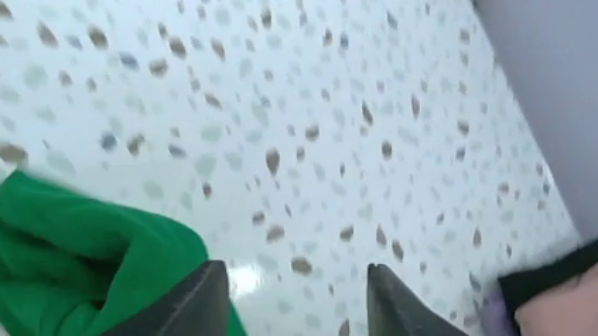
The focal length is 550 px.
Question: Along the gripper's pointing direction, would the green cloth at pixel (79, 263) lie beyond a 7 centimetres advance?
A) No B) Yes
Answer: B

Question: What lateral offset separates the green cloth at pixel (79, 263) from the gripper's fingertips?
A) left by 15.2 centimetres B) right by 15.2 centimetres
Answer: A

